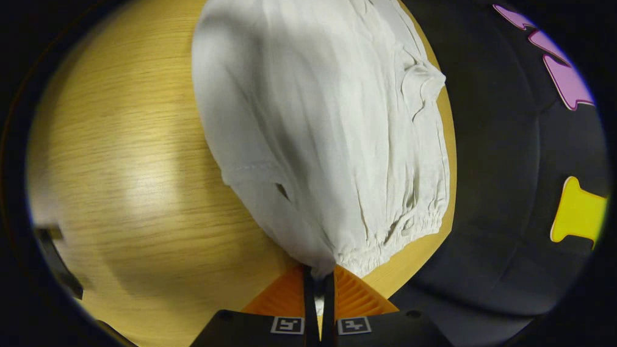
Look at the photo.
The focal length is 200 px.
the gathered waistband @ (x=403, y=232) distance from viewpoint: 19.0 cm.
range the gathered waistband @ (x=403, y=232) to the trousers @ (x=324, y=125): 16.0 cm.
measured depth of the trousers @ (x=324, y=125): 12.3 cm.
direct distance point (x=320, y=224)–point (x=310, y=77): 11.3 cm.
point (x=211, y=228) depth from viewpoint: 9.4 cm.
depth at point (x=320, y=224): 13.0 cm.
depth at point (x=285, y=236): 11.3 cm.
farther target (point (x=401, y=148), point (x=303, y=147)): Point (x=401, y=148).
